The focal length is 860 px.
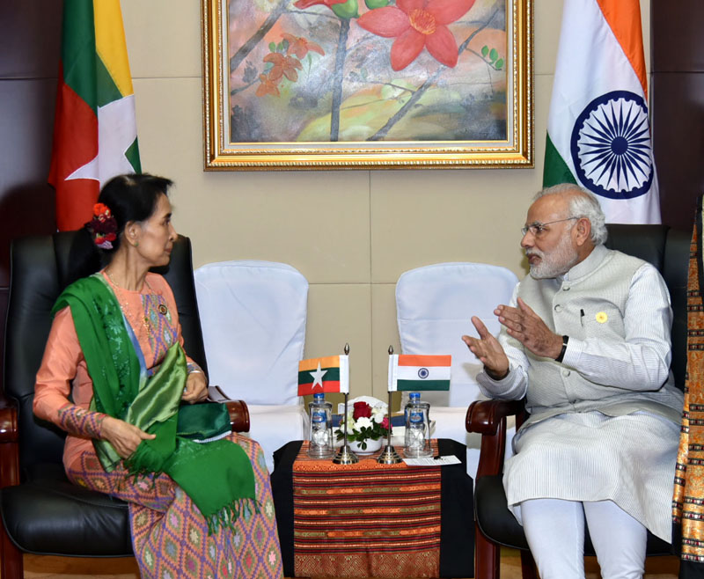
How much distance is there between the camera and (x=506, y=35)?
158 inches

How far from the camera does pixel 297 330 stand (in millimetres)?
3971

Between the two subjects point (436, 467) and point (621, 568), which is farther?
point (436, 467)

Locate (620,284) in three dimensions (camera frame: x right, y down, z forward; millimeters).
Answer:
(834, -15, 2670)

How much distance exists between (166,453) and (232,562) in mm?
367

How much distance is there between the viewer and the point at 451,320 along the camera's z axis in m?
3.96

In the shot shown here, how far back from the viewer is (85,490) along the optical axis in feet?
8.03

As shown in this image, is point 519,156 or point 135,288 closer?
point 135,288

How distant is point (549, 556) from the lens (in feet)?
7.30

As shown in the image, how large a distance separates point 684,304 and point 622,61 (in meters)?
1.35

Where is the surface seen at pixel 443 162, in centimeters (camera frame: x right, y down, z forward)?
(43, -60, 404)

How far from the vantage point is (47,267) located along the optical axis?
2861 millimetres

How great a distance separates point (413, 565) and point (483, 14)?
253 centimetres

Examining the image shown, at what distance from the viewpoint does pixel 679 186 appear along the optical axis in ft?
13.3

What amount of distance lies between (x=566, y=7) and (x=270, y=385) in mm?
2133

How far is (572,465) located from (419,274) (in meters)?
1.81

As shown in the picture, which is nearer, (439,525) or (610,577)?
(610,577)

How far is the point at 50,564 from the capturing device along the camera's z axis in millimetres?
3465

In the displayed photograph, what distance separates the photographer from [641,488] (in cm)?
231

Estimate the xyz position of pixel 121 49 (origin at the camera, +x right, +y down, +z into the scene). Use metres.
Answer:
(-1.04, -1.08, 3.89)

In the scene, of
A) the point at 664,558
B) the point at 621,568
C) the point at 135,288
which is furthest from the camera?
the point at 664,558

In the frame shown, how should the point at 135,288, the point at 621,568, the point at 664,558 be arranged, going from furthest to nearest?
the point at 664,558, the point at 135,288, the point at 621,568

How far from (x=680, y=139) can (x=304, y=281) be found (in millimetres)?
1881
